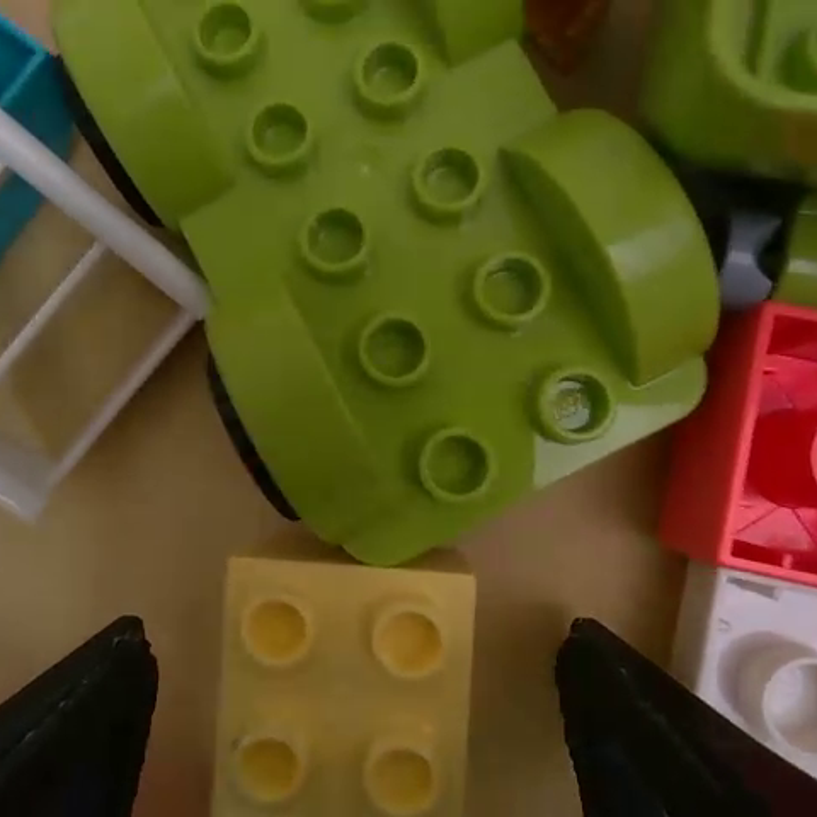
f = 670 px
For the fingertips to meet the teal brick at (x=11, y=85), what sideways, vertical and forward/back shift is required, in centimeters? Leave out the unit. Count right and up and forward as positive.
-5.1, 7.4, 3.9
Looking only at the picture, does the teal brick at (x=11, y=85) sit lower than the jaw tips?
no
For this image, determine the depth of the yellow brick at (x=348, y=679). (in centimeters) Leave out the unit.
8.7
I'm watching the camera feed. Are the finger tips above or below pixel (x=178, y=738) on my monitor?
above
